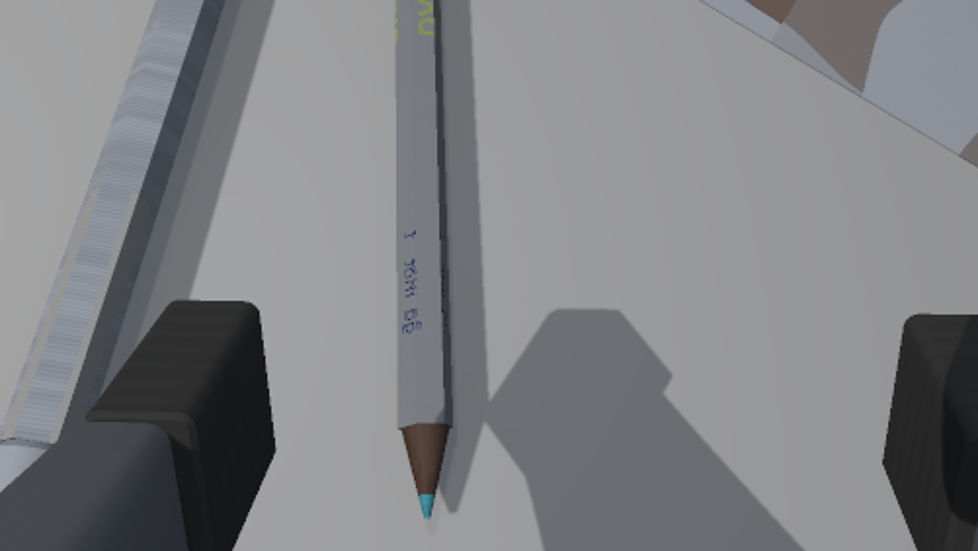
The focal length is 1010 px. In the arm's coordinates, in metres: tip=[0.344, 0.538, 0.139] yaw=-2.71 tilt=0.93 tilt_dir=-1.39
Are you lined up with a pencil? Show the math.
Pencil: at (420, 211)
Where the gripper would land if lowered straight down: (461, 477)
Error right in the picture ≈ -0.012 m
Error up in the picture ≈ 0.041 m
Picture right, in the arm's axes = (cos(yaw), sin(yaw)) = (cos(-2.71), sin(-2.71)) = (-0.908, -0.418)
Picture up, in the arm's axes = (-sin(yaw), cos(yaw)) = (0.418, -0.908)
Move = error right · picture right + error up · picture up = -0.012 · (-0.908, -0.418) + 0.041 · (0.418, -0.908) = (0.028, -0.032) m
New position = tip + move = (0.344, 0.538) + (0.028, -0.032) = (0.372, 0.506) m
Length of the move = √(0.028² + (-0.032)²) = 0.043 m
Lined up (within 0.02 m)? 0.043 ≥ 0.02, so no
